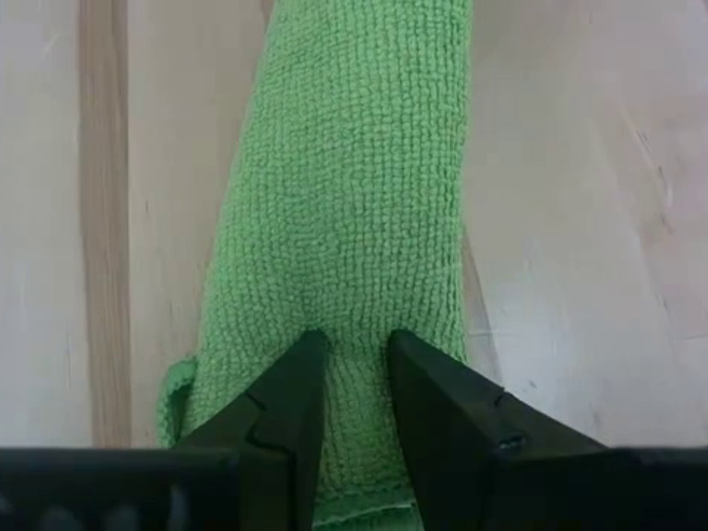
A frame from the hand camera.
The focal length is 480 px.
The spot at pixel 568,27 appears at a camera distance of 0.156 m.
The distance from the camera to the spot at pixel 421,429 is 0.088 m.
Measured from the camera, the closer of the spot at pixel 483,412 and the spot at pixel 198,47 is the spot at pixel 483,412.
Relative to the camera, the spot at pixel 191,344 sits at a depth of 0.121 m.
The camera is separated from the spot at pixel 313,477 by 0.085 m.
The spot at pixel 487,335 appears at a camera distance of 0.128 m.
